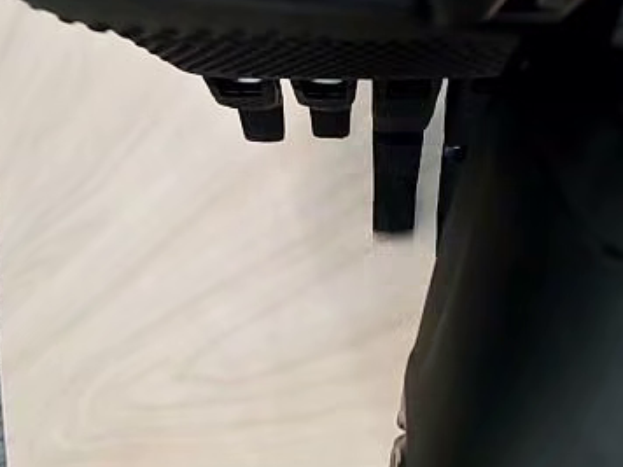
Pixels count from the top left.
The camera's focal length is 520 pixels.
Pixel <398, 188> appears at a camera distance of 20 cm.
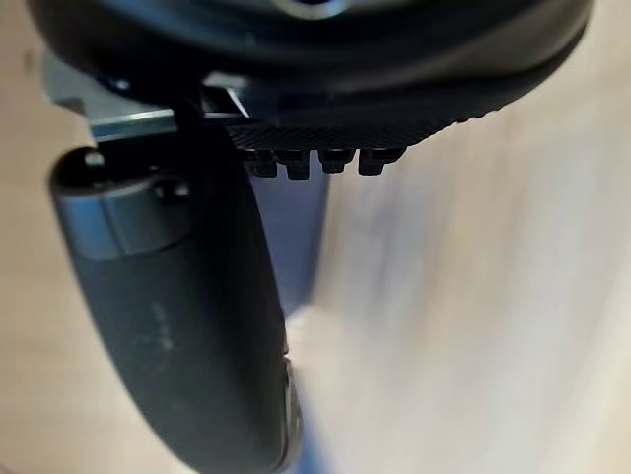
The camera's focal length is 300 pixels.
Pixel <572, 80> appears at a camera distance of 11 cm.
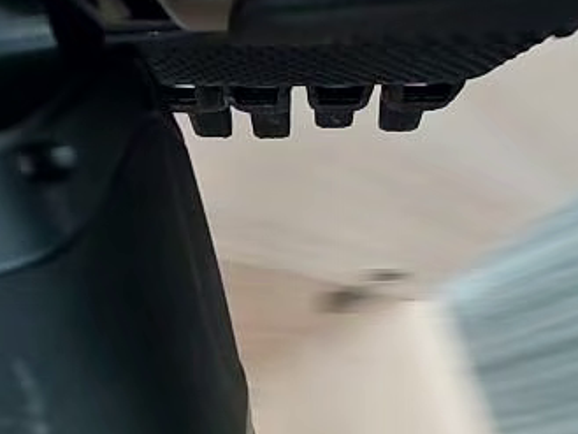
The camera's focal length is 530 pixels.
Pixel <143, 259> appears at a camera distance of 5 cm.
